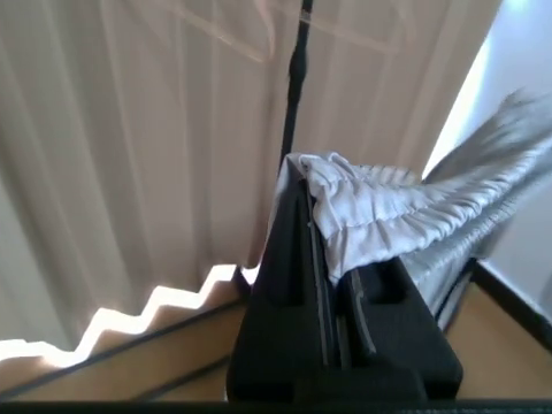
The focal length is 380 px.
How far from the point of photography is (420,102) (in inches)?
46.96

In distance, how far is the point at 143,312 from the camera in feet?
3.64

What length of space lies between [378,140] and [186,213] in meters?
0.65

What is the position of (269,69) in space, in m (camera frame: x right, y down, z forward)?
(-0.014, -0.309, 0.838)

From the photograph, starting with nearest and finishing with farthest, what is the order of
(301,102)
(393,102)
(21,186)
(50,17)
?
(50,17), (21,186), (301,102), (393,102)

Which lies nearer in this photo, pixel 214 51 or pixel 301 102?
pixel 214 51

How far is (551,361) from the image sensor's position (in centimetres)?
115.0

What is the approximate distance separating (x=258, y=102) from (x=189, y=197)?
28.6 centimetres

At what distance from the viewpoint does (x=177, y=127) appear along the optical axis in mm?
801

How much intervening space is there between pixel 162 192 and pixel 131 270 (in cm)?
23.3

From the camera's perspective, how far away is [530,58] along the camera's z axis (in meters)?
1.06

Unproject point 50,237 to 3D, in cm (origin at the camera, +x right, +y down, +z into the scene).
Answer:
(-48.0, 6.5, 81.4)

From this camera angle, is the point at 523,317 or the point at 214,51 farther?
the point at 523,317

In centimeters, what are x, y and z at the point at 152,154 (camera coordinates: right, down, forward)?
(-26.8, -11.5, 82.5)

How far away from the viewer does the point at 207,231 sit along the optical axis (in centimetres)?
106.4

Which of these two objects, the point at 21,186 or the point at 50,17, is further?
the point at 21,186

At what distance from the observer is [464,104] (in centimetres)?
129.1

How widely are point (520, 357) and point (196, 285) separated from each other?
1.05 m

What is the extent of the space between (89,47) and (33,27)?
0.09m

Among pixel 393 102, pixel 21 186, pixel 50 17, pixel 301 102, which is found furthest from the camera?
pixel 393 102

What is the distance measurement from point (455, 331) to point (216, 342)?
769 mm

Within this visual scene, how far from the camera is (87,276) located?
946 millimetres

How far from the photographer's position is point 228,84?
821 millimetres
